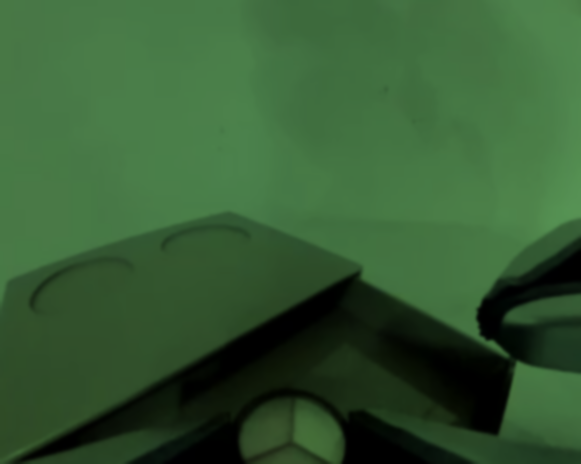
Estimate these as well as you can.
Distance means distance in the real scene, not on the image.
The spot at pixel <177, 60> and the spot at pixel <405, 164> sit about 38.7 cm from each other.
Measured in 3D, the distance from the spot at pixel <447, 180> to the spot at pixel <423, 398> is 39.7 cm.
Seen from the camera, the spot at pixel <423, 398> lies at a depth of 12.8 cm.
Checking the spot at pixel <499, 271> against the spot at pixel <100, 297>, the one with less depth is the spot at pixel <100, 297>.
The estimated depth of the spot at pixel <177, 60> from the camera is 36.0 cm.
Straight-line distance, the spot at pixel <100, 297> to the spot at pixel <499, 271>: 43.7 cm.
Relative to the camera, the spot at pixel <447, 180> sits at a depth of 41.9 cm.
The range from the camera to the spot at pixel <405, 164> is 41.4 cm.
